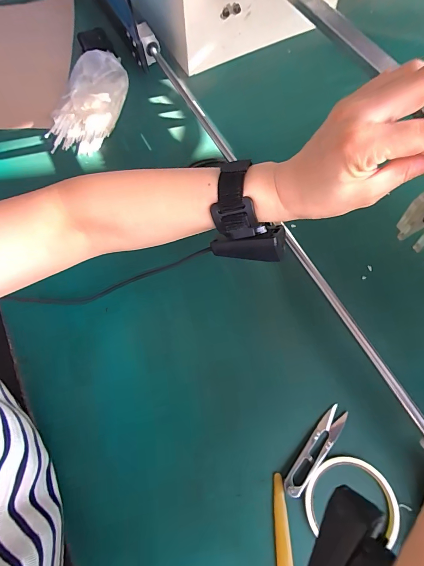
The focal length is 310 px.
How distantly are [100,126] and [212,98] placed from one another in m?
0.236

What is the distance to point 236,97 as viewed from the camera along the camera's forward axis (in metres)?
0.622

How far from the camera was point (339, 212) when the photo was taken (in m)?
0.237

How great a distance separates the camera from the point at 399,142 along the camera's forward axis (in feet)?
0.610

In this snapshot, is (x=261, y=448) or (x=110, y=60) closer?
(x=261, y=448)

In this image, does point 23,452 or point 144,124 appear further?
point 144,124

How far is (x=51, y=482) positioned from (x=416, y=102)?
0.431 metres

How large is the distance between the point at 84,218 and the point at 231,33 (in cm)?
46.5

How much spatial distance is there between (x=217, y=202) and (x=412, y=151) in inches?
5.26

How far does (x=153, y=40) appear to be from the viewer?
0.513 meters

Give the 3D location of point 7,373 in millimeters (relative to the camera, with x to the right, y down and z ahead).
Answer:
(-247, 110, 368)

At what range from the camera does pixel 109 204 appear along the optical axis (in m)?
0.274

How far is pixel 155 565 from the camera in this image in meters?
0.315

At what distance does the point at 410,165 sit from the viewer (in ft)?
0.690

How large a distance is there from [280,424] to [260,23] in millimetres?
636

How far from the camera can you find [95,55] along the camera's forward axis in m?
0.507

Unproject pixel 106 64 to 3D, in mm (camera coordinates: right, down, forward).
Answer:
(-176, -360, 520)

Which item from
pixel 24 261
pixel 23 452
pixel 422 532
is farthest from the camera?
pixel 23 452

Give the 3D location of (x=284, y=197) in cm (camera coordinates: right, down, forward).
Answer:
(5.5, -6.5, 24.1)

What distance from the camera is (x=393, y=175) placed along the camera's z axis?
21.3 cm

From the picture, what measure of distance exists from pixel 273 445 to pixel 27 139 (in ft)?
1.916

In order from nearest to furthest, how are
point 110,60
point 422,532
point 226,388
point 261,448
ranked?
point 422,532 < point 261,448 < point 226,388 < point 110,60
